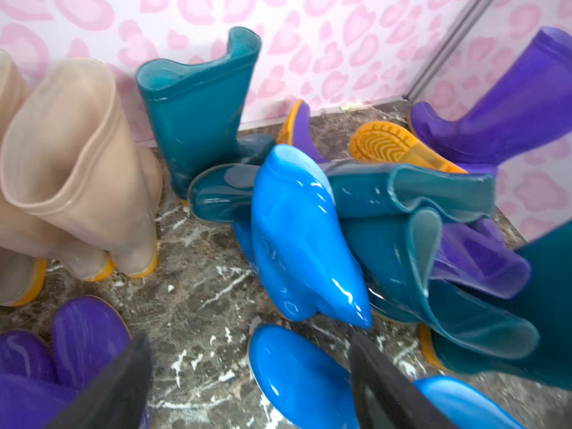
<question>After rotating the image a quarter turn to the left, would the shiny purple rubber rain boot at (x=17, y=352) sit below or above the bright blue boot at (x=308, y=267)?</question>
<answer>Below.</answer>
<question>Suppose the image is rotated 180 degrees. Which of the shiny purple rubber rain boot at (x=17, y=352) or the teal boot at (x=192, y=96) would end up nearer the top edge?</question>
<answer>The shiny purple rubber rain boot.</answer>
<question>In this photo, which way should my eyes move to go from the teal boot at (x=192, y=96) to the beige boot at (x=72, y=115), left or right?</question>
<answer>Left.</answer>
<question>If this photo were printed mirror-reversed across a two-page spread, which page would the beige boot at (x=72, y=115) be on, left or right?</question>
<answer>Right.</answer>
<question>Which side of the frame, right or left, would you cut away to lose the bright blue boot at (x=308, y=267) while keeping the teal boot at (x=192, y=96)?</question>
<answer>Right.</answer>
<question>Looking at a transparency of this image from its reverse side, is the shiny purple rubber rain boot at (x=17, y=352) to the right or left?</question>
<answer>Right.</answer>
